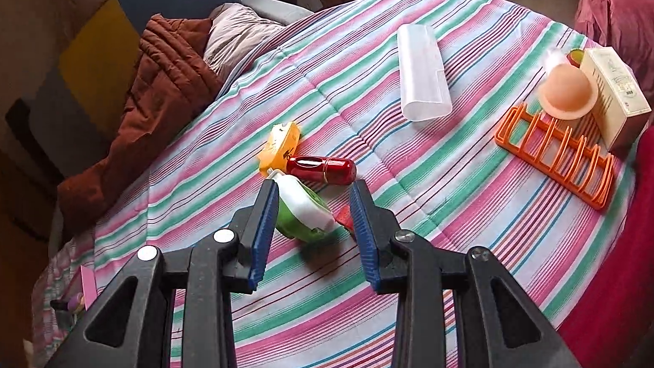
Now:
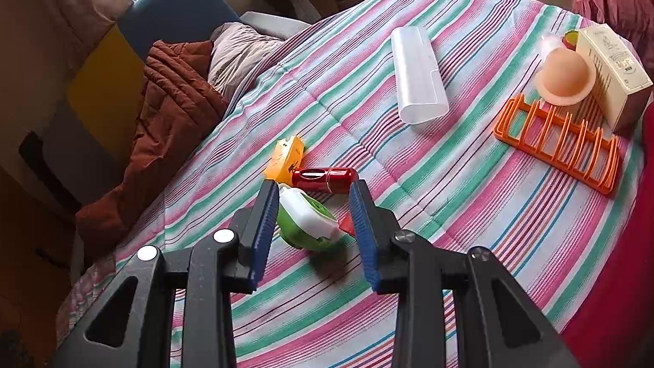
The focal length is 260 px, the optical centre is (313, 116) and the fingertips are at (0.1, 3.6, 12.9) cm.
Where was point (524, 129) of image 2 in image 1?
[525, 138]
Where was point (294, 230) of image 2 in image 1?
[288, 220]
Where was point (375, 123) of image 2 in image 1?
[375, 116]
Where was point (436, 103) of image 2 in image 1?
[439, 103]
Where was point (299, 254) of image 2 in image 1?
[289, 244]
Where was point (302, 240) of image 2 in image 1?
[295, 230]
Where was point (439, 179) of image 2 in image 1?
[437, 179]
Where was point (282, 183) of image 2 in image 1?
[276, 169]
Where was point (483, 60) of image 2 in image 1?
[488, 66]
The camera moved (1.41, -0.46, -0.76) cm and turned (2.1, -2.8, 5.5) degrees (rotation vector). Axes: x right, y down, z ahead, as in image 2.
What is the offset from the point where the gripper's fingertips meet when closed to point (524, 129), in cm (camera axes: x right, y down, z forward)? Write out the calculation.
In image 1: (525, 138)
Lens distortion: too large to triangulate
Estimated depth ≈ 16.6 cm
Right of the camera ≈ 17.9 cm
Down from the camera ≈ 1.0 cm
Offset = (right, down, depth) - fingertips = (17.9, 1.0, 16.6) - (0.1, 3.6, 12.9) = (17.8, -2.6, 3.7) cm
Between the fingers? no
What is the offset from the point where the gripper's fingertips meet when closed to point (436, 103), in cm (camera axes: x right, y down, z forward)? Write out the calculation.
In image 1: (439, 103)
Lens distortion: too large to triangulate
Estimated depth ≈ 23.7 cm
Right of the camera ≈ 12.2 cm
Down from the camera ≈ -1.3 cm
Offset = (right, down, depth) - fingertips = (12.2, -1.3, 23.7) - (0.1, 3.6, 12.9) = (12.1, -4.9, 10.8) cm
Between the fingers? no
